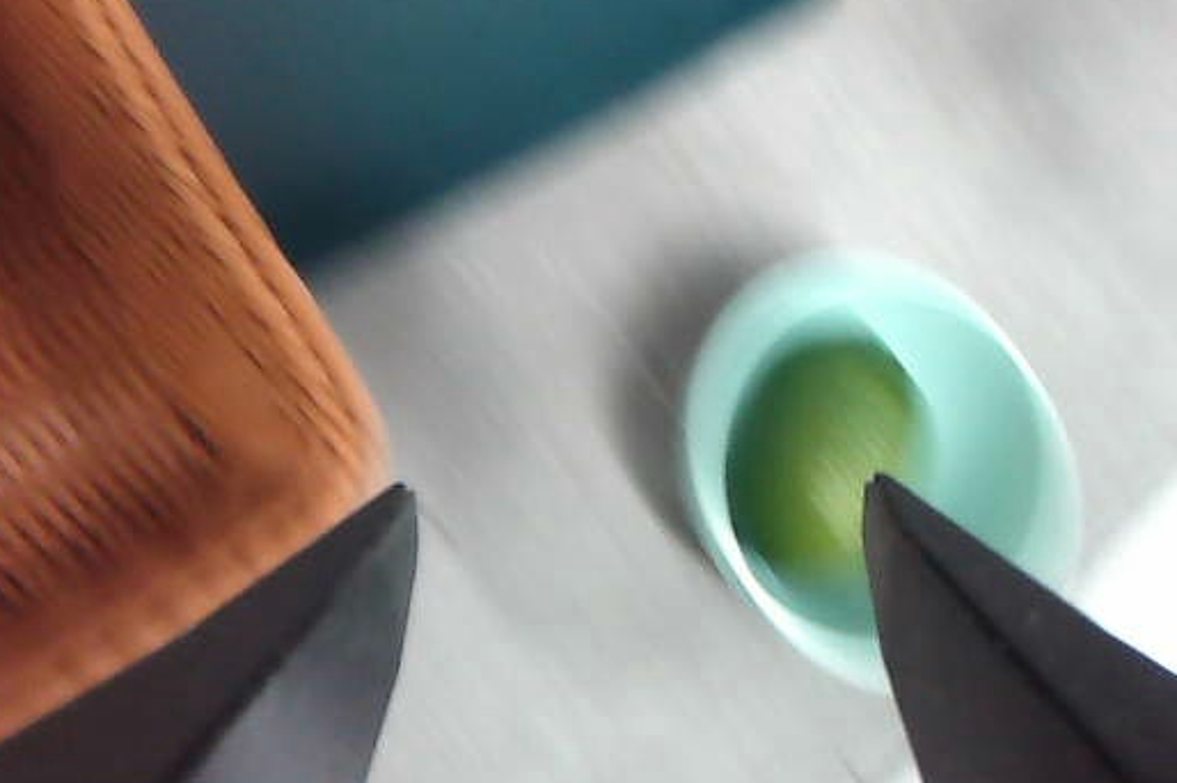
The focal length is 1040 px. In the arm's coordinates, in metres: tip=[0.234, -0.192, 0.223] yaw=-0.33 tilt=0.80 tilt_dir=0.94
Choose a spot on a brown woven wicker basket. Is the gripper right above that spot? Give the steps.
Brown woven wicker basket: pixel (56, 399)
Where the gripper would land: (444, 624)
Offset right in the image ≈ -0.109 m
Offset up in the image ≈ 0.055 m
Image right, in the arm's axes = (cos(yaw), sin(yaw)) = (cos(-0.33), sin(-0.33)) = (0.946, -0.324)
Image up, in the arm's axes = (-sin(yaw), cos(yaw)) = (0.324, 0.946)
Move = offset right × image right + offset up × image up = -0.109 × (0.946, -0.324) + 0.055 × (0.324, 0.946) = (-0.085, 0.087) m
New position = tip + move = (0.234, -0.192) + (-0.085, 0.087) = (0.149, -0.105) m
Distance to move = √((-0.085)² + 0.087²) = 0.122 m
Lined up (within 0.02 m)? 0.122 ≥ 0.02, so no
